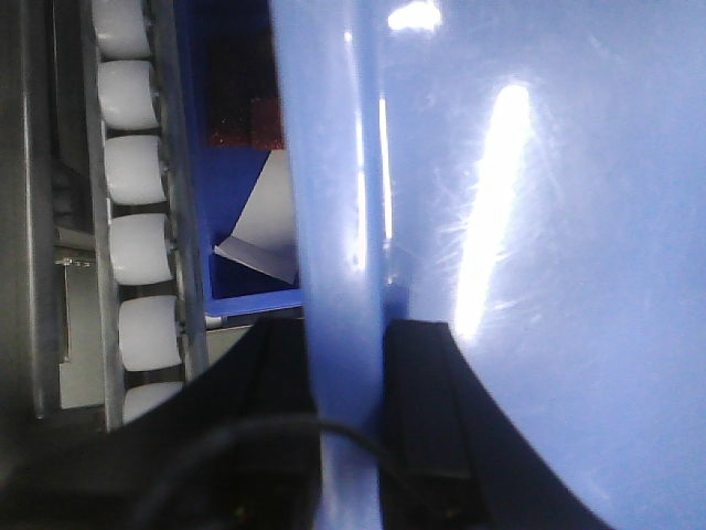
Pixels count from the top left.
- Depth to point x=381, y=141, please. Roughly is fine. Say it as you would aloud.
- Thirteen centimetres
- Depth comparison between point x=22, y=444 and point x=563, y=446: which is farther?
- Point x=22, y=444
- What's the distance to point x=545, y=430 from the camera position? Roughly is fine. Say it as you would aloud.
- Sixteen centimetres
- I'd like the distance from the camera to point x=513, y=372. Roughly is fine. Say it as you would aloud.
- Fifteen centimetres
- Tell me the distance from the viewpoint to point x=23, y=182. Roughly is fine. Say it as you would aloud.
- Twenty-four centimetres
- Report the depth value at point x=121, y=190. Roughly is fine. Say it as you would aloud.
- Twenty-four centimetres
